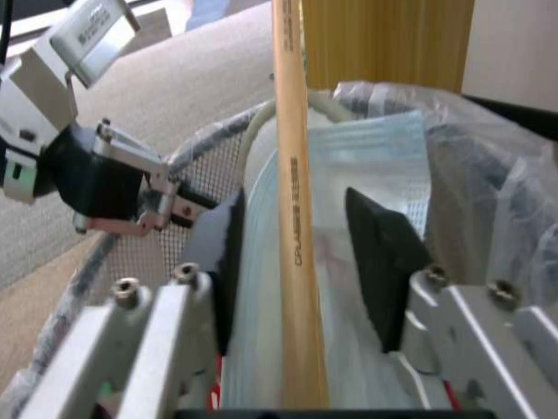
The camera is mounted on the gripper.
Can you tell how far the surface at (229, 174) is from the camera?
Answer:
Maybe 0.223m.
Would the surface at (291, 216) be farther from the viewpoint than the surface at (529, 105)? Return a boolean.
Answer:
false
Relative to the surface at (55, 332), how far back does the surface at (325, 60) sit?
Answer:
My estimate is 0.221m.
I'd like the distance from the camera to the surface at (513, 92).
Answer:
Around 0.778m.
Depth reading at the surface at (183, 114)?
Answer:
The depth is 1.198m.
